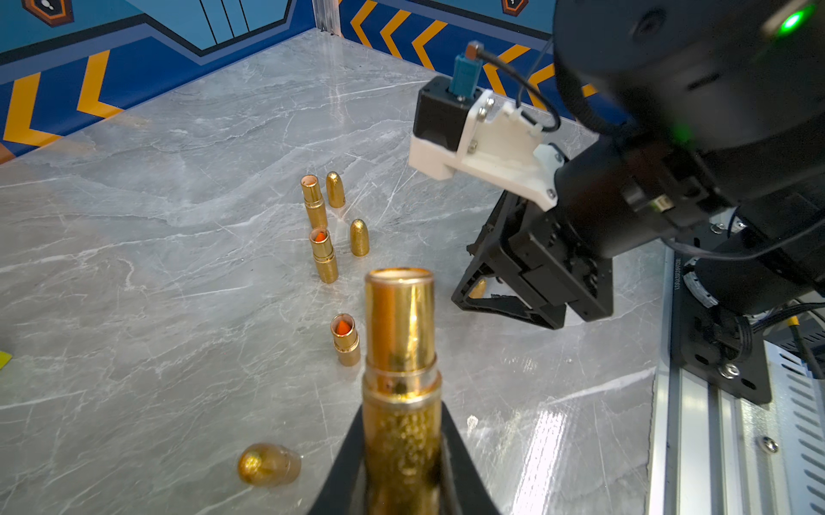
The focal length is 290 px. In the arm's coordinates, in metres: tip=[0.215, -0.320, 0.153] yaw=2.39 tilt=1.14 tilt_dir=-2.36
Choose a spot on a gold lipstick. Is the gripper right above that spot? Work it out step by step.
Gold lipstick: at (399, 320)
Going straight down, the gripper lands at: (404, 415)
Error right in the image ≈ -0.005 m
Error up in the image ≈ 0.008 m
Image right, in the arm's axes = (cos(yaw), sin(yaw)) = (cos(2.39), sin(2.39)) = (-0.731, 0.683)
Image up, in the arm's axes = (-sin(yaw), cos(yaw)) = (-0.683, -0.731)
Move = error right × image right + error up × image up = -0.005 × (-0.731, 0.683) + 0.008 × (-0.683, -0.731) = (-0.002, -0.009) m
Goal = tip + move = (0.215, -0.320) + (-0.002, -0.009) = (0.213, -0.329) m
Distance to move = √((-0.002)² + (-0.009)²) = 0.009 m
Lined up (within 0.02 m)? 0.009 < 0.02, so yes
